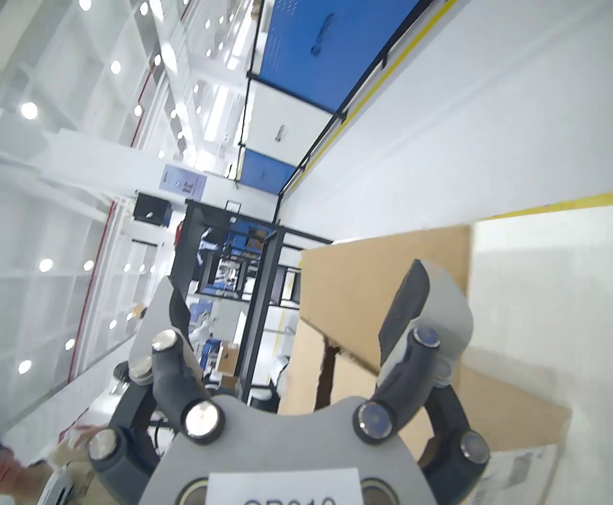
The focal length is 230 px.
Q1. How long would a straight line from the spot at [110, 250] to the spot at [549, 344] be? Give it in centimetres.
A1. around 552.4 centimetres

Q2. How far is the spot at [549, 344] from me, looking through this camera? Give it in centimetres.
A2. around 20.6 centimetres

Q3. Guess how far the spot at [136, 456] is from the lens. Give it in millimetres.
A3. around 60 millimetres

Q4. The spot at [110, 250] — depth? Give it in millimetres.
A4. around 4213 millimetres

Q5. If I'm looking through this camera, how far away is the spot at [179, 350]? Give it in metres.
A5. around 0.076 metres

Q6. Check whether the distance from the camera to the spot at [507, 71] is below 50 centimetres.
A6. no

